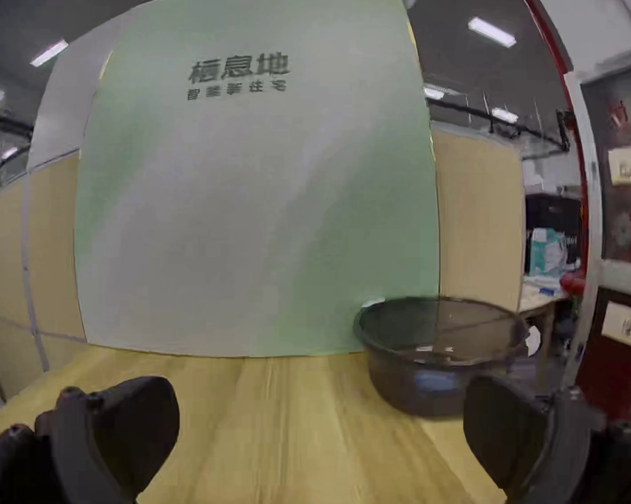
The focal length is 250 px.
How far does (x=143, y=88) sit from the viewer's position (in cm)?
58.2

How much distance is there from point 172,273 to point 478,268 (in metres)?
0.922

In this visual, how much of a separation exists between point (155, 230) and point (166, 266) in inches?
4.09

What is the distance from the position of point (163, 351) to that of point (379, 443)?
619mm

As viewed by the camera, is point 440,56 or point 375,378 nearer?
point 375,378

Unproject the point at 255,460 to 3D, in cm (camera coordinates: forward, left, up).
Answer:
(29.3, 9.4, -31.7)

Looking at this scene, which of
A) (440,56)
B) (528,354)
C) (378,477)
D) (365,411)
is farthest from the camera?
(440,56)

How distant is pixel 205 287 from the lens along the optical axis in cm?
62.1

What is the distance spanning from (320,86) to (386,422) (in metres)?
0.820

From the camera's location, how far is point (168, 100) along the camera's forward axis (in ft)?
1.943

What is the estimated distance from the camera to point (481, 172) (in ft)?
2.279

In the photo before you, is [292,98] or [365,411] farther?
[292,98]

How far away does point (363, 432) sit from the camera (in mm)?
354

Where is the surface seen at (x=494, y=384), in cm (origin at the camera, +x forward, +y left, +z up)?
(6.4, -6.1, -4.5)

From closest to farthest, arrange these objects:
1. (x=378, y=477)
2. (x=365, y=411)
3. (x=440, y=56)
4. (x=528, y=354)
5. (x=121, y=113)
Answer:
(x=378, y=477), (x=528, y=354), (x=365, y=411), (x=121, y=113), (x=440, y=56)

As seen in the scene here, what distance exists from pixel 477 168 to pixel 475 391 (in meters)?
0.844

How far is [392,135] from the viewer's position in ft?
2.083

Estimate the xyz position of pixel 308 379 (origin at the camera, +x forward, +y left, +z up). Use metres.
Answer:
(0.537, 0.018, -0.293)

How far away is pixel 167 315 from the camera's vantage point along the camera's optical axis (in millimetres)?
615

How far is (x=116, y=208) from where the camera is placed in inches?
23.29

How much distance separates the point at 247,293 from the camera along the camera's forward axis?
62.8 centimetres

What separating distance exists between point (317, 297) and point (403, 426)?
371 millimetres

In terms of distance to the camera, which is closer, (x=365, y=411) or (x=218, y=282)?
(x=365, y=411)
